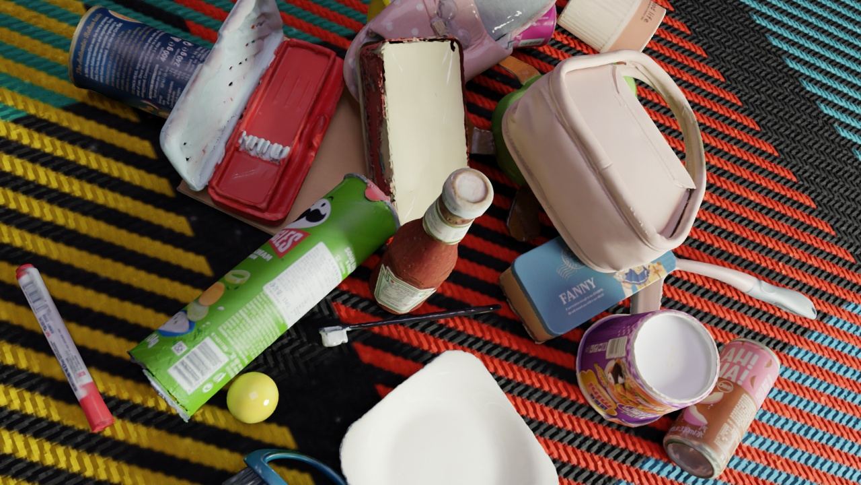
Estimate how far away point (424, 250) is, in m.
0.473
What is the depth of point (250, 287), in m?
0.476
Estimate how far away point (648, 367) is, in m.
0.528
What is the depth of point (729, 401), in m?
0.590
